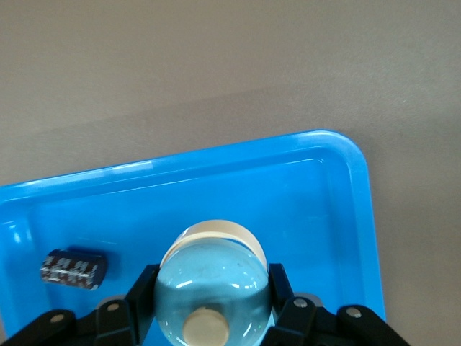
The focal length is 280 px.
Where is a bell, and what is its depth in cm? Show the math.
Position in the image: (211, 278)
Endpoints: (155, 282), (269, 282)
Span in the image = 269 - 155 = 114 px
Actual span ≈ 5.3 cm
Distance from the camera = focal length × actual span / span in the image = 280 × 5.3 / 114 = 13.0 cm
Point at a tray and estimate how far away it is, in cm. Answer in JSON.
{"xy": [345, 215], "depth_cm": 22.7}
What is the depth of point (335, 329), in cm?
10.3
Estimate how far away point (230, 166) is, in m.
0.229
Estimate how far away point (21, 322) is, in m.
0.260
